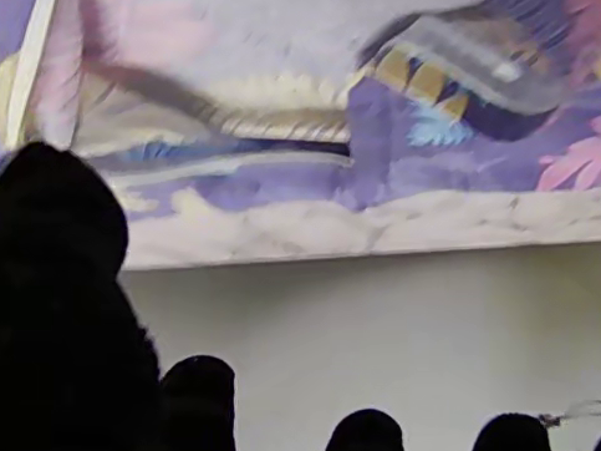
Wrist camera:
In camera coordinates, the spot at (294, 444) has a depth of 23.1 inches.
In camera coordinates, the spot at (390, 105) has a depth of 12.0 inches.
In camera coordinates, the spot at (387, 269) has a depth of 23.7 inches.
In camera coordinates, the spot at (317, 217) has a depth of 19.4 inches.
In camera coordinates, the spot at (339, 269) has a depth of 24.2 inches.
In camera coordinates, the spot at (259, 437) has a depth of 23.4 inches.
